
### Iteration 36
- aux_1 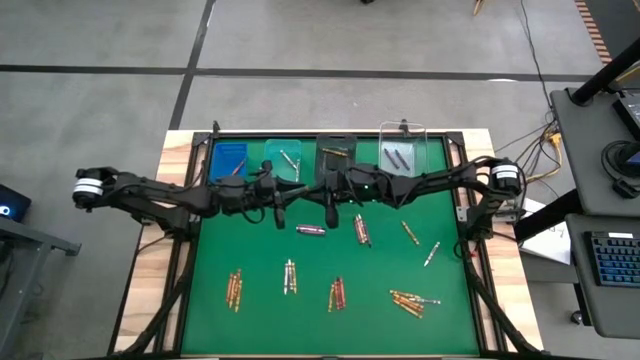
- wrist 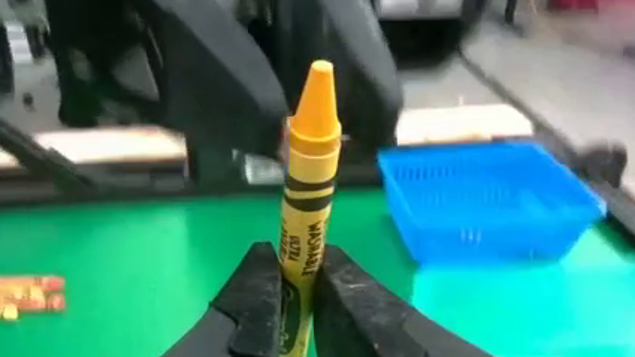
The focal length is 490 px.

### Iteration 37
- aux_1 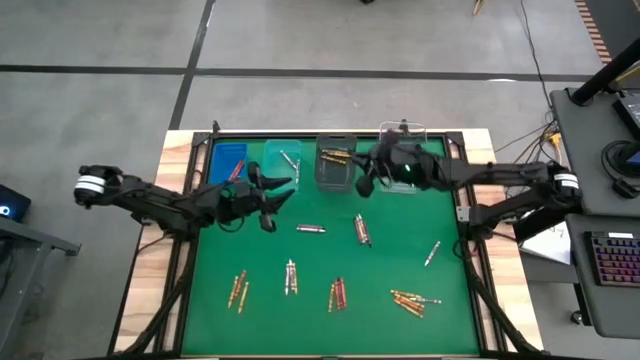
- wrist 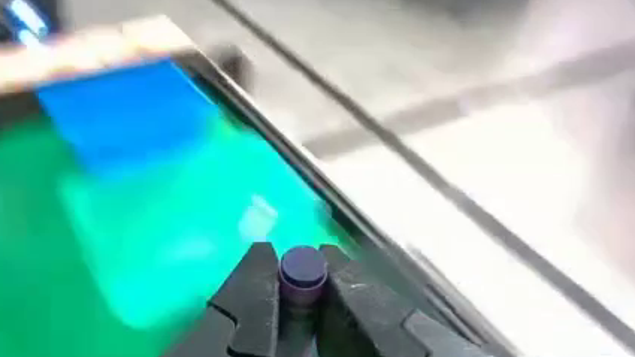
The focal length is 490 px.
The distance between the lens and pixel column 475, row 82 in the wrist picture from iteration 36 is 324cm.
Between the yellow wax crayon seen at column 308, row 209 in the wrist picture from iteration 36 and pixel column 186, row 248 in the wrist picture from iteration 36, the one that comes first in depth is the yellow wax crayon seen at column 308, row 209 in the wrist picture from iteration 36.
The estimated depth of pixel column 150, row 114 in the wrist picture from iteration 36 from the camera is 12cm.
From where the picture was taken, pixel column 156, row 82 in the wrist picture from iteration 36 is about 11cm away.
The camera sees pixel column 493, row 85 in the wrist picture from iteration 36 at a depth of 320cm.
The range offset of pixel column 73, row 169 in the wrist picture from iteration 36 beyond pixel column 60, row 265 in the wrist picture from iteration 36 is 7cm.
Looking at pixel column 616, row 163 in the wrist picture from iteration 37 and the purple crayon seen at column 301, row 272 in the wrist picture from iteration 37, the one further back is pixel column 616, row 163 in the wrist picture from iteration 37.
